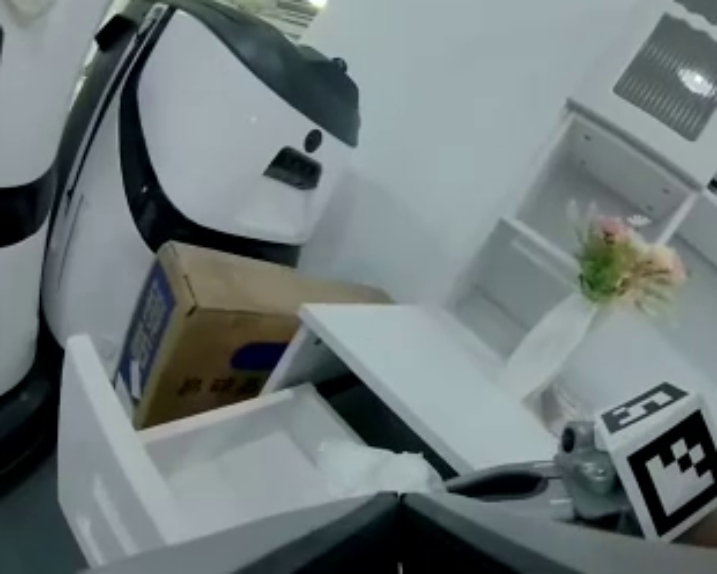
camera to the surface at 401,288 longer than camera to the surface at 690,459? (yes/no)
Yes.
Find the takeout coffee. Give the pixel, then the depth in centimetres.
I'd need a view that shows the takeout coffee, and this one doesn't.
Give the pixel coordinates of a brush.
I can't find the brush in this picture.
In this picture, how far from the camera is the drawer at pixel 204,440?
34.8 cm.
